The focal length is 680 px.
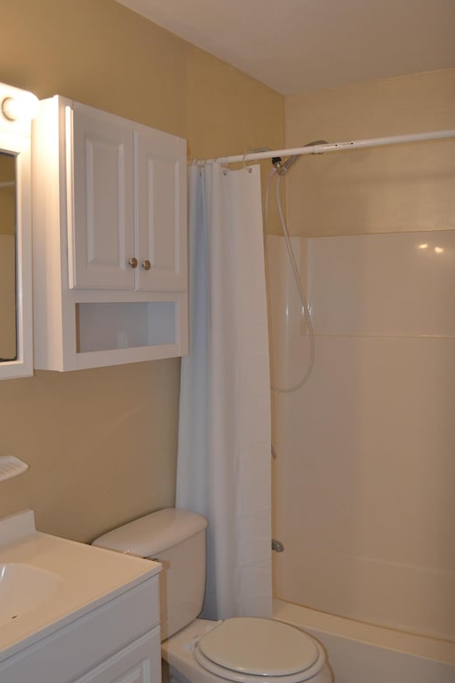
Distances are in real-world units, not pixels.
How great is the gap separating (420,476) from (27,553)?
181 centimetres

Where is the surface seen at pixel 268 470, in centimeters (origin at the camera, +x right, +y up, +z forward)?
(15, -48, 250)

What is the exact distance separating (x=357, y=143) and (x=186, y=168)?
22.5 inches

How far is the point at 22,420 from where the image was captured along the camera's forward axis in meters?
1.91

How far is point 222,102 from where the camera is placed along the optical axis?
2.80 metres

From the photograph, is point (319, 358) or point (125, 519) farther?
point (319, 358)

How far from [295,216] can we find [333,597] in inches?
71.3

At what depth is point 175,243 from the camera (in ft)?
7.19

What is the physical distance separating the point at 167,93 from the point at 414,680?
233 centimetres

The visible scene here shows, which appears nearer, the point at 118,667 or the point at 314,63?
the point at 118,667

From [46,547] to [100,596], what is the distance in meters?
0.35

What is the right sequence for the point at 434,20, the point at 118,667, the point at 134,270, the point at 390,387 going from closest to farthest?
the point at 118,667 → the point at 134,270 → the point at 434,20 → the point at 390,387

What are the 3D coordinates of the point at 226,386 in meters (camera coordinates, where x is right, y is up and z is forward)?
(0.00, -0.16, 2.46)

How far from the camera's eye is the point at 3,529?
183 cm

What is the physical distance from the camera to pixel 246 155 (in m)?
2.40

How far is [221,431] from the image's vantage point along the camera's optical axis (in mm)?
2443

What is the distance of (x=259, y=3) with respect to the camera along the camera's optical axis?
2.23m

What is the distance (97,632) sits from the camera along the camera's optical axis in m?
1.55

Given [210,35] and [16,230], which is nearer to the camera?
[16,230]

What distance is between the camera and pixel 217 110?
9.12ft

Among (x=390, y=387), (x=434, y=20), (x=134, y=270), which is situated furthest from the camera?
(x=390, y=387)

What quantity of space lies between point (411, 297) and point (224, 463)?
1.16m

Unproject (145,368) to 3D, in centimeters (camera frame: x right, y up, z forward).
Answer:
(-29, -10, 240)
